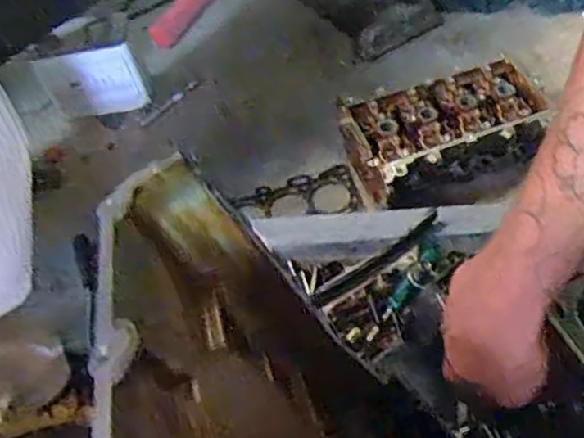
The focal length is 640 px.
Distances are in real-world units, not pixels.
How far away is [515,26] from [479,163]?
0.48m

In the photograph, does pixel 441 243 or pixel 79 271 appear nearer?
pixel 441 243

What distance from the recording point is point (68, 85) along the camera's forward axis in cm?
125.4

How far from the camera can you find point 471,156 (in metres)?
1.04

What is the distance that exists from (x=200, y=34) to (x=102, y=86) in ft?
0.97

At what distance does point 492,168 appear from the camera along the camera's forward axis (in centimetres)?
106.3

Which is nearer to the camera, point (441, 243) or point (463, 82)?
point (441, 243)

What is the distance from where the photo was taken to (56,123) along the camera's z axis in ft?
4.30

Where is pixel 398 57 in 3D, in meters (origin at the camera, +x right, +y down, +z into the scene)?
(0.231, -0.352, 1.363)

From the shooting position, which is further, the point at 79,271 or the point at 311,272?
the point at 79,271

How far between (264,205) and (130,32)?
19.53 inches

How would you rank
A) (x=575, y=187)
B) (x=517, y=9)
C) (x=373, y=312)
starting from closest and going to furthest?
1. (x=575, y=187)
2. (x=373, y=312)
3. (x=517, y=9)

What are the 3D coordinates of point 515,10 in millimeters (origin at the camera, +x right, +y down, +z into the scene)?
(509, -479, 1384)

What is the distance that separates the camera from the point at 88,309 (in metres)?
1.06

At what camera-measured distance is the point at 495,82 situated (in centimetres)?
109.2

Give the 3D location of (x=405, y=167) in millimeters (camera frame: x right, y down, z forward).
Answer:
(176, -80, 982)

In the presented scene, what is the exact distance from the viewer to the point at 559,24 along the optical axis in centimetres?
130.3

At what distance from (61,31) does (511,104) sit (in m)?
0.80

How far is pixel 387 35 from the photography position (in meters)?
1.39

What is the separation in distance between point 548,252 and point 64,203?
3.349ft

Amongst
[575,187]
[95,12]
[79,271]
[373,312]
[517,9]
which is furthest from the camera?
[517,9]

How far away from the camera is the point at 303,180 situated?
1152 millimetres

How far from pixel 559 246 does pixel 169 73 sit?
1.28 m
